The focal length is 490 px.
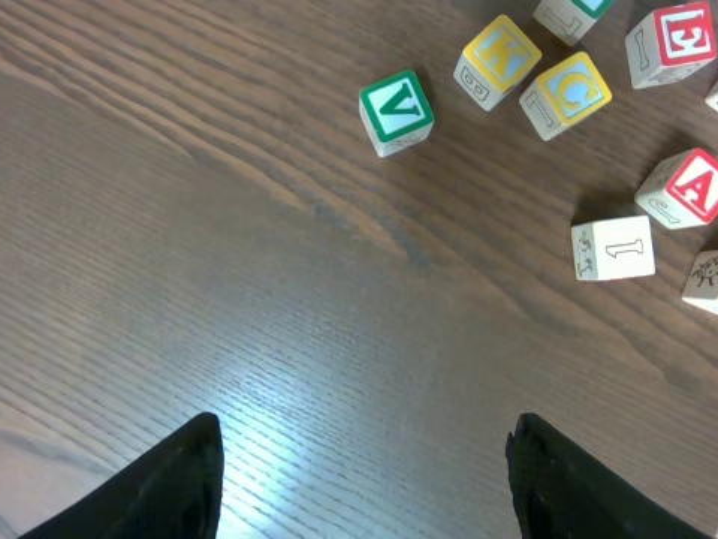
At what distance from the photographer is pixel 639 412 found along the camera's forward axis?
27.2 cm

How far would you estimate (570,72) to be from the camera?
244 mm

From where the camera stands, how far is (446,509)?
0.273 m

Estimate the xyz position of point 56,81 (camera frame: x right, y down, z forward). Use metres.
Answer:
(-0.176, -0.109, 0.281)

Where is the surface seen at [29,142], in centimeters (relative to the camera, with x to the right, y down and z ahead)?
(-19.1, -7.3, 28.0)

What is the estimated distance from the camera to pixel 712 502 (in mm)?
270

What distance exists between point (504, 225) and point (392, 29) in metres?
0.129

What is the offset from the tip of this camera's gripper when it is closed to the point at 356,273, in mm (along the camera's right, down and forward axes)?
(-1, -32, 181)

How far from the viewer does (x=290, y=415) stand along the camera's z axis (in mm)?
275

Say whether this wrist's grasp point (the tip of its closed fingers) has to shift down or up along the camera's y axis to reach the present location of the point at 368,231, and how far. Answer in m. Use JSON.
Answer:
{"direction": "up", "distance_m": 0.055}

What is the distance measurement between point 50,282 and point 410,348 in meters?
0.210

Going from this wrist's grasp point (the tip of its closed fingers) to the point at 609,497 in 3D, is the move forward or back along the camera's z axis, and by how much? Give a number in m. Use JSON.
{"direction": "back", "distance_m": 0.033}

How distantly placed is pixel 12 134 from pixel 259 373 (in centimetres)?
19.9

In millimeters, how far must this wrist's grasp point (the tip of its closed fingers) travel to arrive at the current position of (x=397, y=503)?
205

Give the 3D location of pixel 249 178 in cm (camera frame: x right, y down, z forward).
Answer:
(-6.3, -5.2, 27.8)

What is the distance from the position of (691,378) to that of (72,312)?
1.165 ft

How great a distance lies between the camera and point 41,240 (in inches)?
11.00

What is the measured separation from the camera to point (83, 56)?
11.05 inches

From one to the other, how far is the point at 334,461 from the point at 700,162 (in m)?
0.250

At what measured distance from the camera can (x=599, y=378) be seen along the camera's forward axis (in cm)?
27.2

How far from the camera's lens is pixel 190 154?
0.914ft

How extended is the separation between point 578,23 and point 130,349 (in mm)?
303
